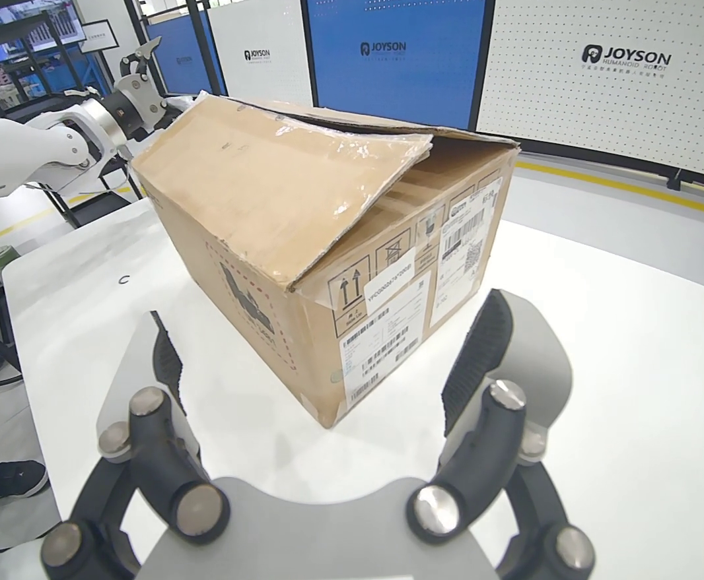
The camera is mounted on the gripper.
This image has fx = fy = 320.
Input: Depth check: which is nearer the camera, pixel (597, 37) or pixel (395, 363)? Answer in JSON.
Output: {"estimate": "pixel (395, 363)"}
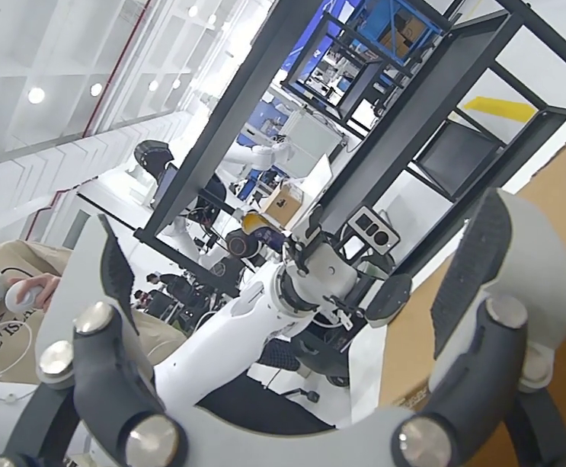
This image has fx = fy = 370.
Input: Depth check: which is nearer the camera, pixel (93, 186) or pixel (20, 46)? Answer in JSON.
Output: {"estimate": "pixel (20, 46)"}
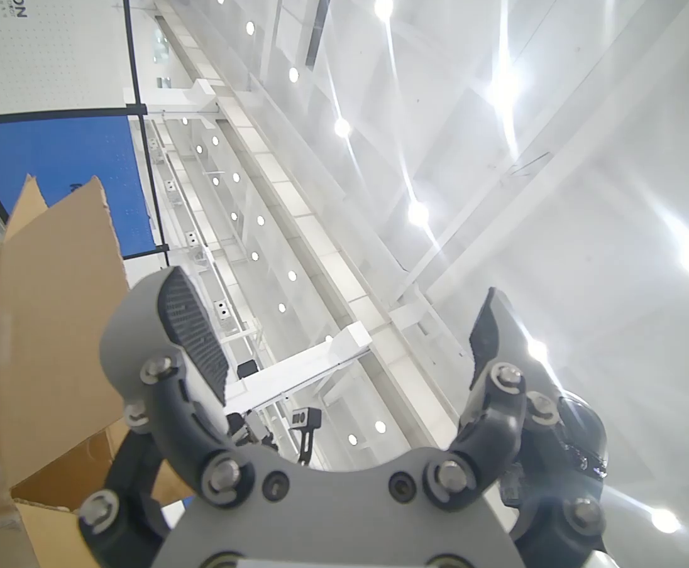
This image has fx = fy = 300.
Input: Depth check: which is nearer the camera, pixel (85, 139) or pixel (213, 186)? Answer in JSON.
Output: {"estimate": "pixel (85, 139)"}
